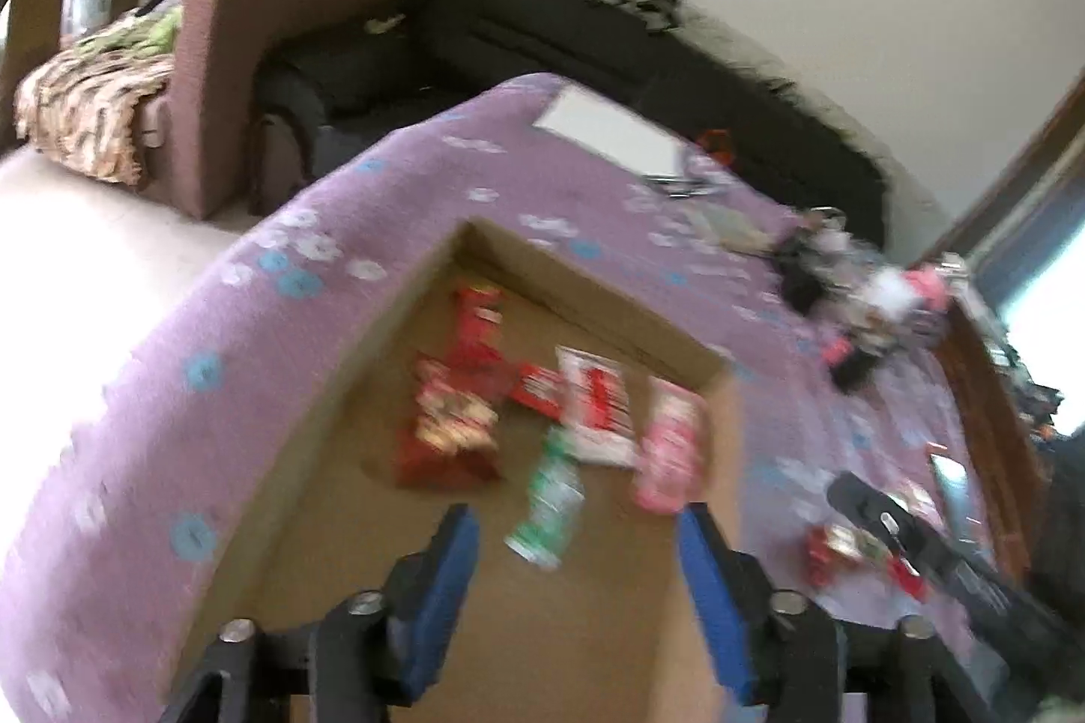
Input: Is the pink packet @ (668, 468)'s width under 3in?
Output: Yes
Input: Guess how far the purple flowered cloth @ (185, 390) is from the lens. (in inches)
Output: Around 6.3in
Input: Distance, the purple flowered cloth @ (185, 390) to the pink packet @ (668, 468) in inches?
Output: Around 10.2in
